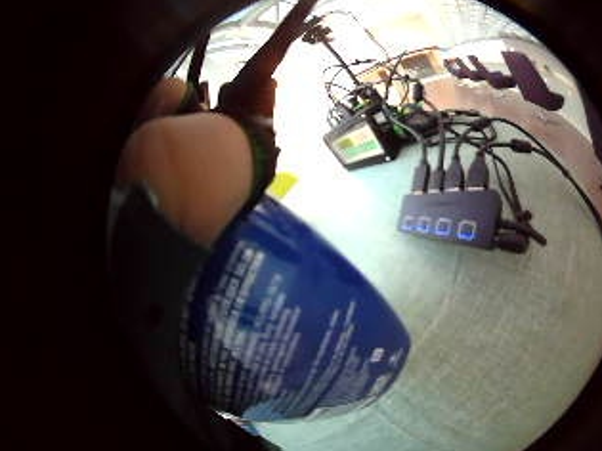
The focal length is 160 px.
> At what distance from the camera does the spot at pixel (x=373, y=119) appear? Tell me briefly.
Roughly 0.215 m from the viewpoint.
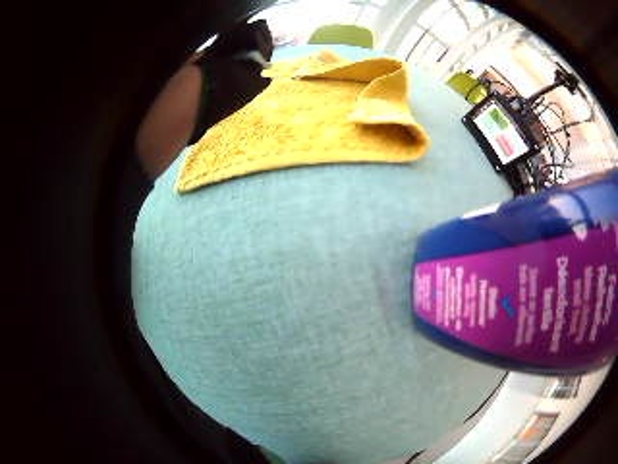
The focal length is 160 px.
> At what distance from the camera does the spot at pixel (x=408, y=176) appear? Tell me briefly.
Roughly 0.133 m from the viewpoint.
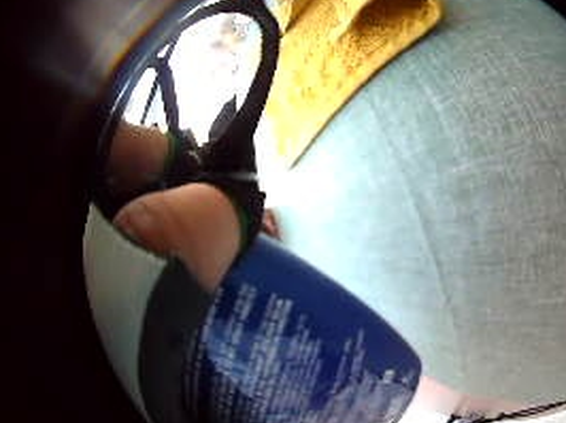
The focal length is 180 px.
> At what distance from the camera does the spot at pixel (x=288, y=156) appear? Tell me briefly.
Roughly 0.233 m from the viewpoint.
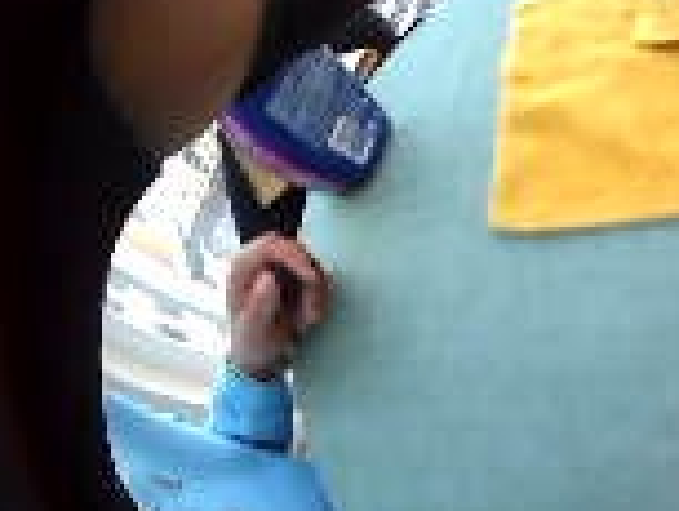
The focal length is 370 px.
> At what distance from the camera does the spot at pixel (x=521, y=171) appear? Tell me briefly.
Roughly 0.213 m from the viewpoint.
